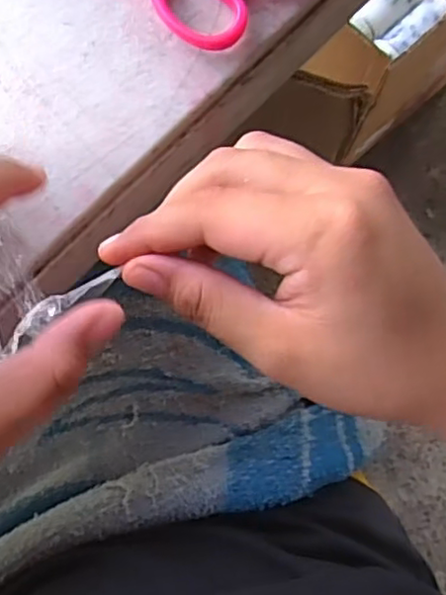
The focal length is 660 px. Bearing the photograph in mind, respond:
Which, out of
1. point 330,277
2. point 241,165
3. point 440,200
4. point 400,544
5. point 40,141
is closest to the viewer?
point 330,277

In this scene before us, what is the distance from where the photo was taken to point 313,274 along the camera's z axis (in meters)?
0.19

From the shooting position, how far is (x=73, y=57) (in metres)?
0.27

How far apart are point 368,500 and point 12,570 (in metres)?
0.22

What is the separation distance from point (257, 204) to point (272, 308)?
33mm

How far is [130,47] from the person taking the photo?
0.27 meters

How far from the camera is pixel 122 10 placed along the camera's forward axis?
0.27m

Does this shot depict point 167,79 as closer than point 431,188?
Yes

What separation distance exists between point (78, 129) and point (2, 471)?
0.24m

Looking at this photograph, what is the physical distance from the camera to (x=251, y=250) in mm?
194

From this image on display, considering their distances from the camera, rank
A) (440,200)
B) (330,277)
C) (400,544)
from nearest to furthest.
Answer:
(330,277), (400,544), (440,200)

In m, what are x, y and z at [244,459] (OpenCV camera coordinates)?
(0.012, 0.092, 0.380)

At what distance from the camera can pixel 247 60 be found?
0.27 metres

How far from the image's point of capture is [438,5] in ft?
2.66

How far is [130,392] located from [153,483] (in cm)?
5.5

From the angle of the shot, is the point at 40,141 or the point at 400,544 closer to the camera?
the point at 40,141

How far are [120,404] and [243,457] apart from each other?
3.13 inches

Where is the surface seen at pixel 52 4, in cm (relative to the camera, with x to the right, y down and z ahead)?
(-7.1, -12.2, 26.9)

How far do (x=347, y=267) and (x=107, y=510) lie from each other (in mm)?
242

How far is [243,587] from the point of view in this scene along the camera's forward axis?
33.5cm

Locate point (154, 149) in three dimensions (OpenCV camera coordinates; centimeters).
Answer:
(-2.8, -6.0, 26.4)

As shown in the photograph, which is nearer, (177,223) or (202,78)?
(177,223)

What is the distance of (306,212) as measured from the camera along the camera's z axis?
189 millimetres
